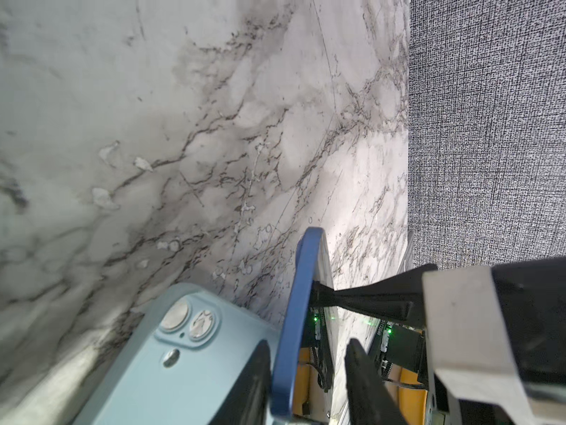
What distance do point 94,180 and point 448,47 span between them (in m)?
0.595

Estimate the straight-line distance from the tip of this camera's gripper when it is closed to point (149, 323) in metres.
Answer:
0.069

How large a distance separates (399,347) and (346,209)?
289 mm

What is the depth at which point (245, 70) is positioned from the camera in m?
0.140

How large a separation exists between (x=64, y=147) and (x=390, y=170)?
40.0 centimetres

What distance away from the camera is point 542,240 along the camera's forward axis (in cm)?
46.1

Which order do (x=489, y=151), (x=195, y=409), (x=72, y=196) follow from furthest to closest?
(x=489, y=151) → (x=195, y=409) → (x=72, y=196)

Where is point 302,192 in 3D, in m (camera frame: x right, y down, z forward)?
(0.017, -0.015, 0.194)

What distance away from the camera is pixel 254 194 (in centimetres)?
15.4

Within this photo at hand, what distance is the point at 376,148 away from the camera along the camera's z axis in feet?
1.068

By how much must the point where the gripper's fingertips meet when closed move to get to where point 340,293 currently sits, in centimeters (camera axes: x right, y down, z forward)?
(3.2, 0.1, 7.0)

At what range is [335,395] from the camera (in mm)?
63

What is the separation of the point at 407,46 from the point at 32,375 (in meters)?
0.548

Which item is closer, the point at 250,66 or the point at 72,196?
the point at 72,196

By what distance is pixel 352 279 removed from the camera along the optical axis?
295mm

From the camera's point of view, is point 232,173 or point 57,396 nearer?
point 57,396

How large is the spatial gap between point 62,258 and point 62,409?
0.166 ft

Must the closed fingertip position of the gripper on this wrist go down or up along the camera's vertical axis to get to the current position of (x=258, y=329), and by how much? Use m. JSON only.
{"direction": "down", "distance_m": 0.022}

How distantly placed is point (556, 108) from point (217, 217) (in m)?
0.604

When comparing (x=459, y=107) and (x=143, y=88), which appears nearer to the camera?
(x=143, y=88)

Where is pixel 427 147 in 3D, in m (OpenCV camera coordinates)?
(0.339, -0.141, 0.527)

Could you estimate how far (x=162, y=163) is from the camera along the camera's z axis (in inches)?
4.33

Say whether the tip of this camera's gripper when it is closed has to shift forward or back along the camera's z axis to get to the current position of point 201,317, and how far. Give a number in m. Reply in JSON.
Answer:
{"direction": "forward", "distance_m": 0.038}

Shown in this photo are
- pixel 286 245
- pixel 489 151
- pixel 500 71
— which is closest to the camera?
pixel 286 245

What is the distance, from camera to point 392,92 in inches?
14.27

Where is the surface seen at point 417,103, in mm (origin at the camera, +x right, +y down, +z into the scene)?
(302, -226, 505)

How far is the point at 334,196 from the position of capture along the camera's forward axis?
0.238 meters
